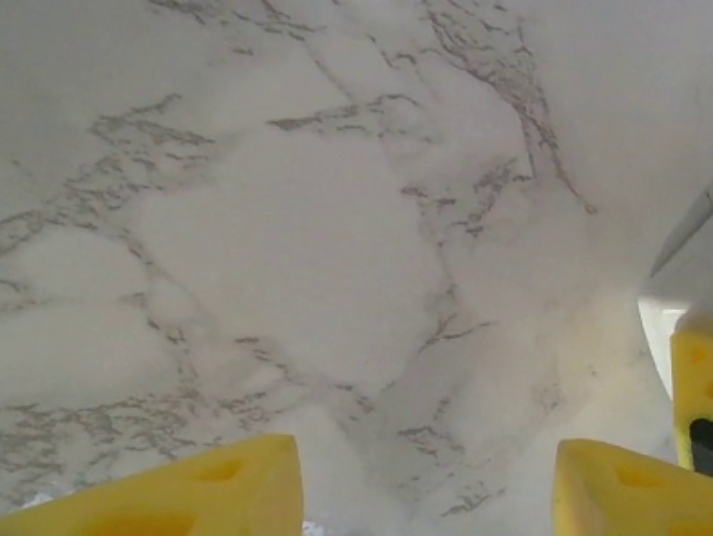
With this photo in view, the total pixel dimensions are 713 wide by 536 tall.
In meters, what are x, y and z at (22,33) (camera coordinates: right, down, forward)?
(-0.045, -0.032, 0.100)

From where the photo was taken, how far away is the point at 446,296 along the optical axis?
142 mm

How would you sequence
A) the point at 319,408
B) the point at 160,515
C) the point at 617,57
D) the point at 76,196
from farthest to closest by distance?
the point at 617,57, the point at 319,408, the point at 76,196, the point at 160,515

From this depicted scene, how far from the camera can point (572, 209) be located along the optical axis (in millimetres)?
155

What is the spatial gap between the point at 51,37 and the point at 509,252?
0.093m

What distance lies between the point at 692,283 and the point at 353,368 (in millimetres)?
86

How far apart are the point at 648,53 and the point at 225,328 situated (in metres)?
0.115

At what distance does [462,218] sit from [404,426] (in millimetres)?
43

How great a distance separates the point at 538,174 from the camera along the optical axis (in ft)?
0.486

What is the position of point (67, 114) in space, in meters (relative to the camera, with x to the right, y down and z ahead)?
(-0.041, -0.022, 0.104)

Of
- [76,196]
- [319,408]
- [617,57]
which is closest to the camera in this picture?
[76,196]

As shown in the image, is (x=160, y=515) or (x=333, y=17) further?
(x=333, y=17)

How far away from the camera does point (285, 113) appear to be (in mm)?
119

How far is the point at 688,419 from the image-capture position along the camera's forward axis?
130 mm

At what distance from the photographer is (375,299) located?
13.4 cm

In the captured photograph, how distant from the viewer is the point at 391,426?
0.141 metres

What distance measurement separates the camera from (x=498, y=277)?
0.485ft

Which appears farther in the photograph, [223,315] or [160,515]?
[223,315]

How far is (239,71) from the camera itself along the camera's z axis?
0.115m

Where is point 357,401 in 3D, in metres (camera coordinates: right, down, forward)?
(0.000, 0.025, 0.136)

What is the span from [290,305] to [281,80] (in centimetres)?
3.8
